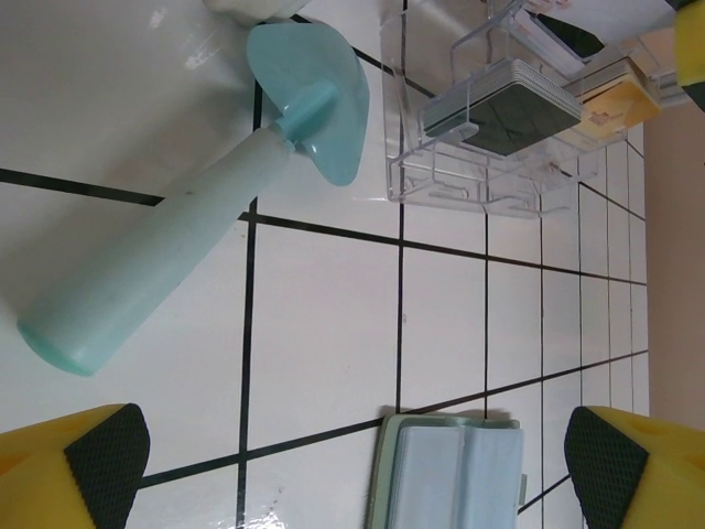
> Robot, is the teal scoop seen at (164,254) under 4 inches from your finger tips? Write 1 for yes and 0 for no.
1
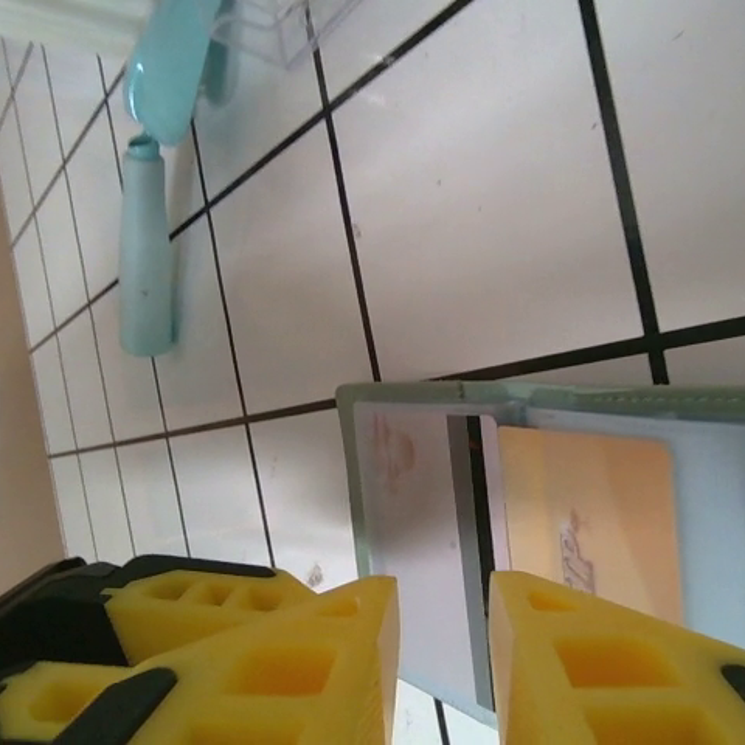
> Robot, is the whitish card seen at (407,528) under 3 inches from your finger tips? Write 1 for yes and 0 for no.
0
